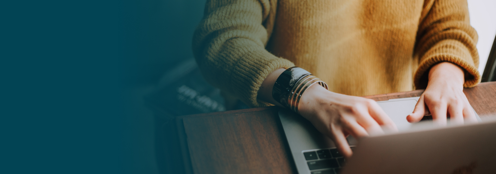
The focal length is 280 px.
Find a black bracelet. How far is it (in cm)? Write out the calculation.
Position in the image: (293, 86)
Endpoints: (274, 99), (311, 74)
Apparent size = sqrt((311 - 274)**2 + (99 - 74)**2) = 45 px
Actual size ~ 6.3 cm
Depth = focal length * actual size / apparent size = 280 * 6.3 / 45 = 39.2 cm
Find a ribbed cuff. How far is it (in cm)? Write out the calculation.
Position in the image: (452, 57)
Endpoints: (418, 65), (478, 60)
Apparent size = sqrt((478 - 418)**2 + (65 - 60)**2) = 60 px
Actual size ~ 10.6 cm
Depth = focal length * actual size / apparent size = 280 * 10.6 / 60 = 49.5 cm
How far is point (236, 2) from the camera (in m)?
0.520
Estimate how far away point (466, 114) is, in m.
0.396
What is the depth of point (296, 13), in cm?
55.5
